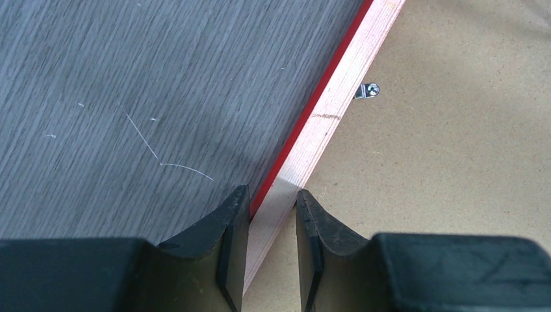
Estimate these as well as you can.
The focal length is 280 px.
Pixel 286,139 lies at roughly 0.158 meters from the camera.
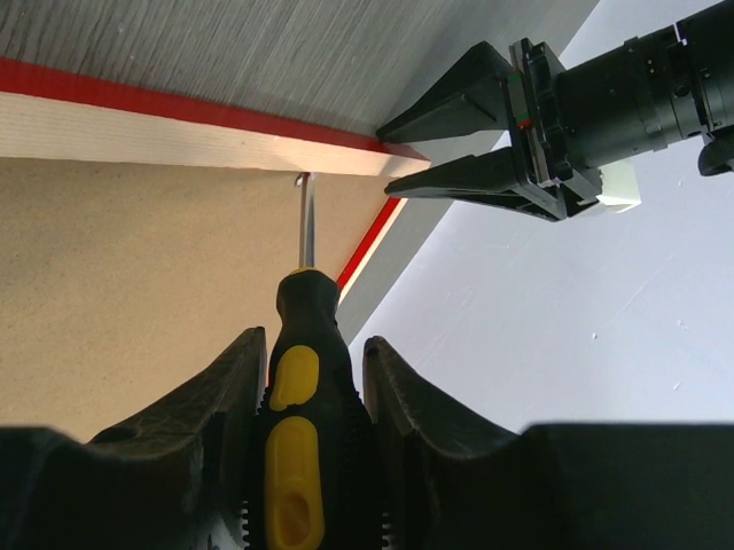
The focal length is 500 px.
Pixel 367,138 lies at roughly 0.295 meters from the camera.
